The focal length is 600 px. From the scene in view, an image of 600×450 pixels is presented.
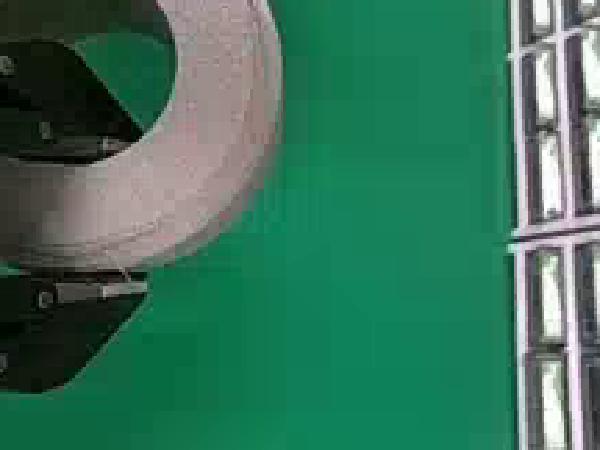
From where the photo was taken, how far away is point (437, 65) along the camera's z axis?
0.446 m

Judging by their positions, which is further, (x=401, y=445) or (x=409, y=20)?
(x=409, y=20)

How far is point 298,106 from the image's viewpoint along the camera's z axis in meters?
0.360

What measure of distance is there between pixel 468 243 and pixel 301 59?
0.182m

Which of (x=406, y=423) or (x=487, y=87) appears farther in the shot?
(x=487, y=87)

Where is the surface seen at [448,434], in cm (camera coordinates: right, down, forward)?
(10.0, 14.0, 39.2)

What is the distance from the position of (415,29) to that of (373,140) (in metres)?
0.108

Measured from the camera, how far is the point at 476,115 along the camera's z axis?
1.534 ft

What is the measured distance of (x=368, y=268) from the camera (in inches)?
14.67

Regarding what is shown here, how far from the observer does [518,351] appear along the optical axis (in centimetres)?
44.3

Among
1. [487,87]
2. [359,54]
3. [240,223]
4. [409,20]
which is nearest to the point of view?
[240,223]

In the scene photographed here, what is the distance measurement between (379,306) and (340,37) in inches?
6.94

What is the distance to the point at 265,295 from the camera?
0.326 m

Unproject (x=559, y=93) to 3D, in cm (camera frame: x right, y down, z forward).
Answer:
(20.9, -10.6, 45.7)

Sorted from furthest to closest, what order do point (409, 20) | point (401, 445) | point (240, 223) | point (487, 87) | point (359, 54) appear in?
point (487, 87)
point (409, 20)
point (359, 54)
point (401, 445)
point (240, 223)

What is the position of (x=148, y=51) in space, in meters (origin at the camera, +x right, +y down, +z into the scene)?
(-0.073, -0.086, 0.308)

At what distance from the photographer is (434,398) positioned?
389 millimetres

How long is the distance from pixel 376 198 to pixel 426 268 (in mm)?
62

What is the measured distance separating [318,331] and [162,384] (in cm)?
9.2

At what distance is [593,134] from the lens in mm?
424

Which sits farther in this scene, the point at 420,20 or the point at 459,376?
the point at 420,20

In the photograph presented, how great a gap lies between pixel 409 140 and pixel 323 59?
8.4 centimetres

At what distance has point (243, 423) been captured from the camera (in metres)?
0.306
